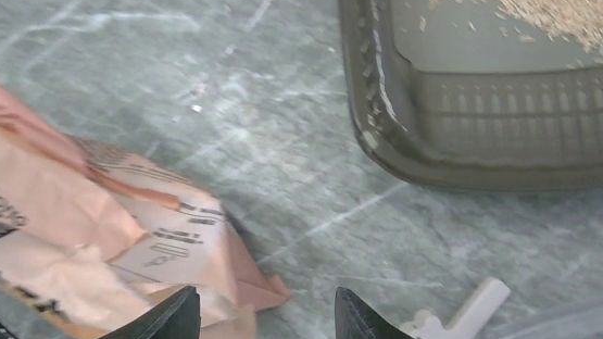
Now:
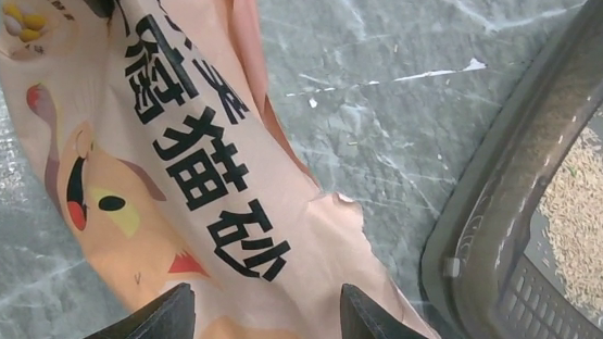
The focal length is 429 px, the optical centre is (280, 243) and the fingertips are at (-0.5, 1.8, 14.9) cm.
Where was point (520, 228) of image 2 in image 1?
[392, 61]
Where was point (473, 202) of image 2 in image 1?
[350, 72]
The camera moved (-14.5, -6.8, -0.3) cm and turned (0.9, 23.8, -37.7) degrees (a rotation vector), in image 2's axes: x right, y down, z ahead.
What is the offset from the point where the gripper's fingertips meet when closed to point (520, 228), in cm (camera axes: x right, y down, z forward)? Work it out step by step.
In image 1: (392, 61)
Lens distortion: small
Without the rotation = (392, 61) rotated by (-0.9, -23.8, 37.7) degrees = (303, 125)
Shift in x = 303 - 520 = -217 px
Pixels from centre = 303 - 280 = 23 px
Depth = (focal length · move right - pixels from centre · move ahead) / shift = (429 · (-14.5) - 23 · (-0.3)) / (-217) = (-6220.5 - (-6.9)) / (-217) = -6213.6 / (-217) = 28.6 cm
Right of the camera ≈ 16.2 cm
Down from the camera ≈ -1.0 cm
Offset = (right, down, depth) - fingertips = (16.2, -1.0, 28.6) - (-0.5, 1.8, 14.9) = (16.7, -2.8, 13.7) cm
Would closing now pinch that exact spot? no
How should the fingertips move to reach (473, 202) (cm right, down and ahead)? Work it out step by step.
In image 1: (350, 72)
Lens distortion: small
Without the rotation = (350, 72) rotated by (-0.9, -23.8, 37.7) degrees = (268, 104)
Shift in x = 268 - 473 = -205 px
Pixels from centre = 268 - 280 = -12 px
Depth = (focal length · move right - pixels from centre · move ahead) / shift = (429 · (-14.5) - (-12) · (-0.3)) / (-205) = (-6220.5 - 3.6) / (-205) = -6224.1 / (-205) = 30.4 cm
Right of the camera = (x - centre x) · depth / focal length = (473 - 280) · 30.4 / 429 = 13.7 cm
Down from the camera = (y - centre y) · depth / focal length = (202 - 243) · 30.4 / 429 = -2.9 cm
Offset = (right, down, depth) - fingertips = (13.7, -2.9, 30.4) - (-0.5, 1.8, 14.9) = (14.2, -4.7, 15.5) cm
Would closing now pinch that exact spot? no
